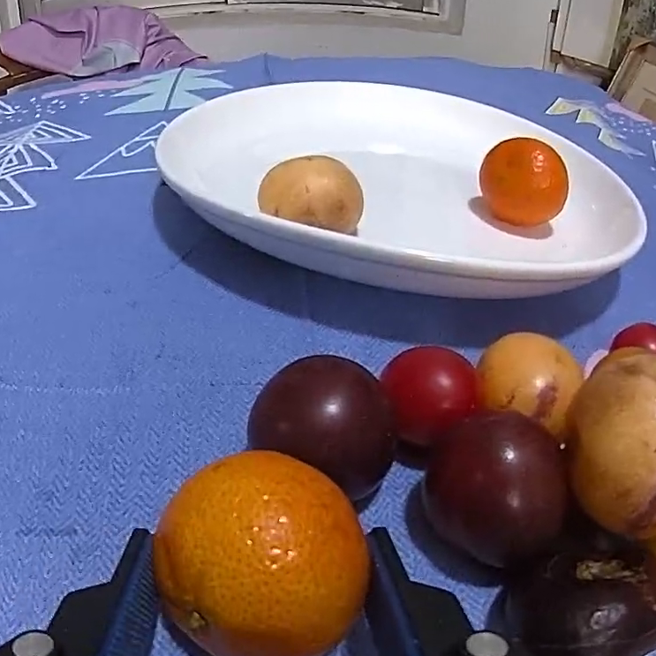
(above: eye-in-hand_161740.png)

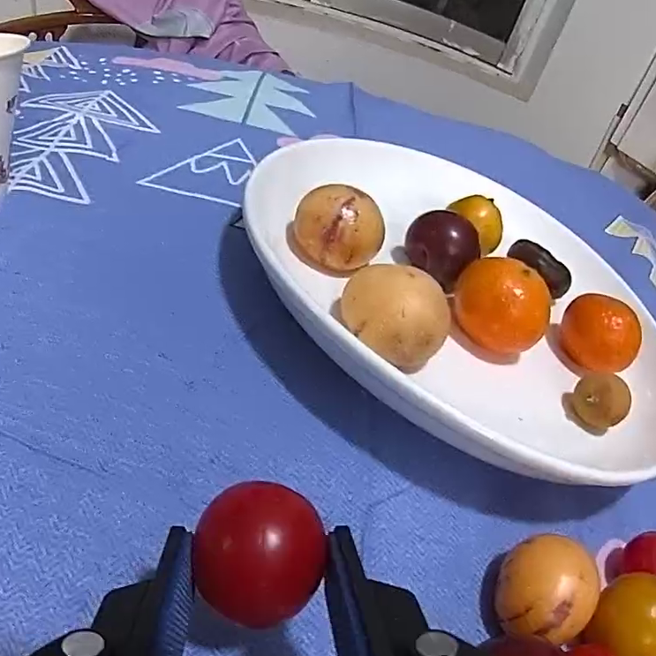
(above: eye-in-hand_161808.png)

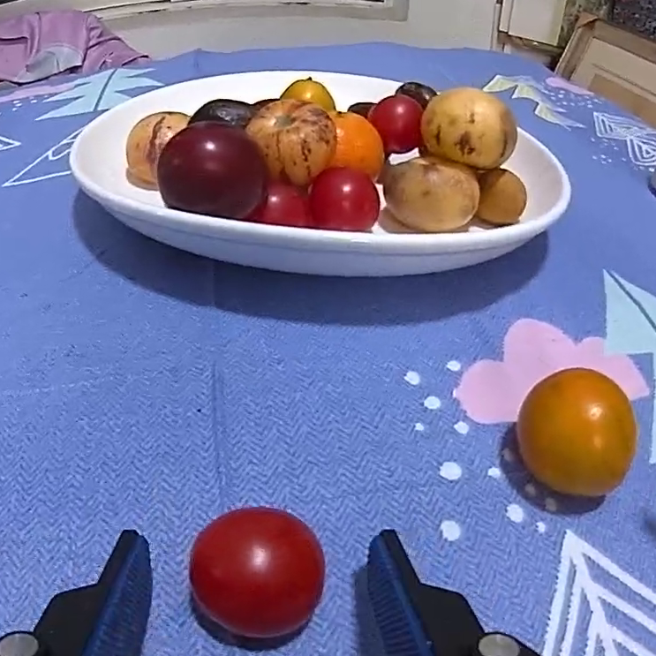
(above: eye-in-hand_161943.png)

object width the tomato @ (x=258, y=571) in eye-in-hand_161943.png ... 0.030 meters
